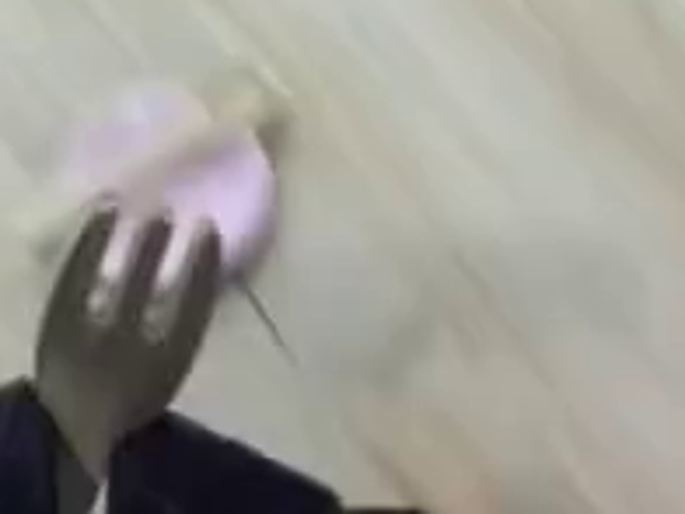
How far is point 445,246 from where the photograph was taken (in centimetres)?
46.5

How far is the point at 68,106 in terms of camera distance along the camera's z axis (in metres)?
0.499

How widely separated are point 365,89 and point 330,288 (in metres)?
0.081

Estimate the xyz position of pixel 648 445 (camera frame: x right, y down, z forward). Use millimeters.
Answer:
(94, 61, 432)

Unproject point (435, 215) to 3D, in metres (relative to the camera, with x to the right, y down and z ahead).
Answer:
(0.031, -0.014, 0.470)

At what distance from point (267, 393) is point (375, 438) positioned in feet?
0.131

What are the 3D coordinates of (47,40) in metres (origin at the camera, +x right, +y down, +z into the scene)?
(-0.119, -0.088, 0.512)

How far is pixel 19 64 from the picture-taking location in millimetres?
508

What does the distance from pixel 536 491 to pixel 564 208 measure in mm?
101

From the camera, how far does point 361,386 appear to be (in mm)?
445

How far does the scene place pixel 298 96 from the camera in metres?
0.494

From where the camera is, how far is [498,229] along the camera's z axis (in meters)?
0.467

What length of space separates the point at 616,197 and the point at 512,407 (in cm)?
8.4

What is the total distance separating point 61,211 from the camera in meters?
0.476

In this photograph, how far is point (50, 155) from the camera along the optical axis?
491 mm

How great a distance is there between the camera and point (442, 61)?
1.626ft
